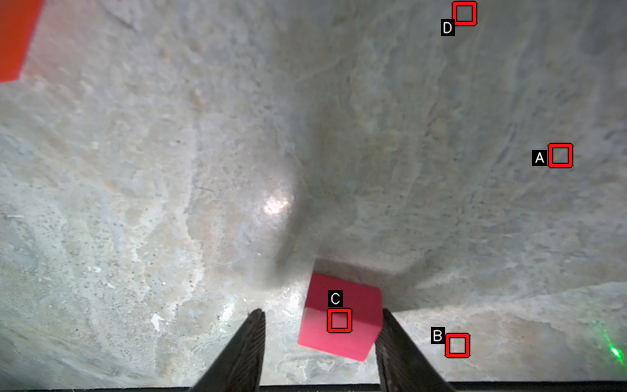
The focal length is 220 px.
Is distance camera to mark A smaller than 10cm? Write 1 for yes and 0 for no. 1
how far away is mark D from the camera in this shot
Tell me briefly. Close to 5cm.
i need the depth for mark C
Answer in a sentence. I'd say 9cm.
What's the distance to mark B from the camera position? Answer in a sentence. The depth is 12cm.
